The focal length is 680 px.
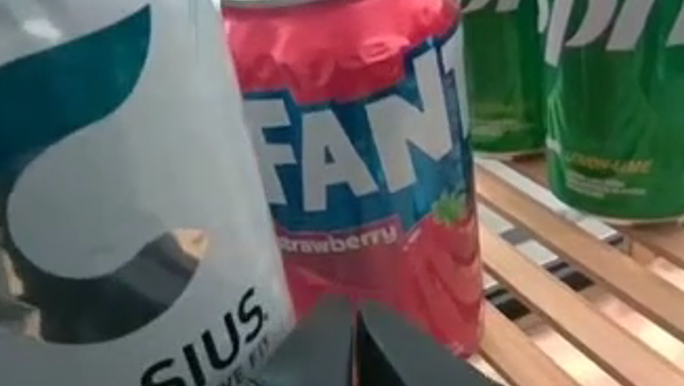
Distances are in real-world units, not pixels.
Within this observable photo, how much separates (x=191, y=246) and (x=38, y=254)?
0.054 feet

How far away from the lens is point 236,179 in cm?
8.1

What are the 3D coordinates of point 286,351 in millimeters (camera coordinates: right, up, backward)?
(-7, -20, -83)

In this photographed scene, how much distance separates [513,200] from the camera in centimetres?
29.1

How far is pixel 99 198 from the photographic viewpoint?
0.214ft

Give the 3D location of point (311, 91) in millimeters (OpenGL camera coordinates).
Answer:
(-7, 23, -152)

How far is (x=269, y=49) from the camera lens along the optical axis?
15.2cm

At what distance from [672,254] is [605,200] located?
29 mm

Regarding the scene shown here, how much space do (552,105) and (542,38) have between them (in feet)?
0.08

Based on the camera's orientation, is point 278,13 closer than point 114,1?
No

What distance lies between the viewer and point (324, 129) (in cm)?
15.5

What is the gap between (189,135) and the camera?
0.236 ft

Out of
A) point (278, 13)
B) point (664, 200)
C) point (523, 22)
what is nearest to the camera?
point (278, 13)

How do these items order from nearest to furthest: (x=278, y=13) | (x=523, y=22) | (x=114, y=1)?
(x=114, y=1)
(x=278, y=13)
(x=523, y=22)

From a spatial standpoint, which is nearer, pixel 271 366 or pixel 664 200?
pixel 271 366

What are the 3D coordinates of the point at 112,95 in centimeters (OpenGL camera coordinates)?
(-2.2, 0.9, -6.3)

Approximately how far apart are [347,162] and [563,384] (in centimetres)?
9.7

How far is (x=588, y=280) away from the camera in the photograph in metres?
0.25

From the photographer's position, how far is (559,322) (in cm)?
22.4

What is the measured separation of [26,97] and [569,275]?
22.7 centimetres

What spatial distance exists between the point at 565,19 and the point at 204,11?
182mm

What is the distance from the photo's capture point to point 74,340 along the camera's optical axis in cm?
6.9

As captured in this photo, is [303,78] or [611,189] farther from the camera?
[611,189]
